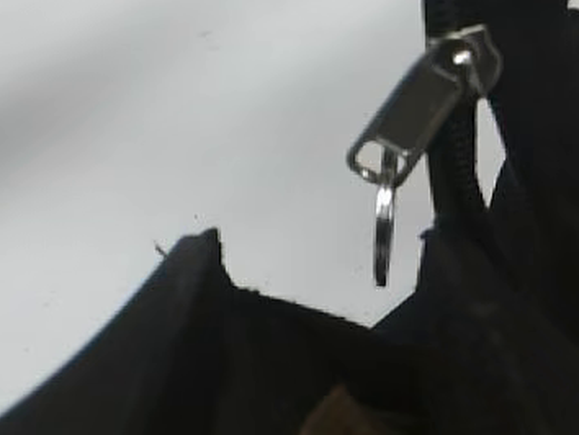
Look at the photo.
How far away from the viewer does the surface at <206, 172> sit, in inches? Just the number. 14.2
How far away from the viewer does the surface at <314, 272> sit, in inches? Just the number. 13.2
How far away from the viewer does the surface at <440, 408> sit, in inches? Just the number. 4.2
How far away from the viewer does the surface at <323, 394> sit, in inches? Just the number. 5.2
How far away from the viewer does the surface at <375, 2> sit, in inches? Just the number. 15.2
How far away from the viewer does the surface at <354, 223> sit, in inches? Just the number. 13.4
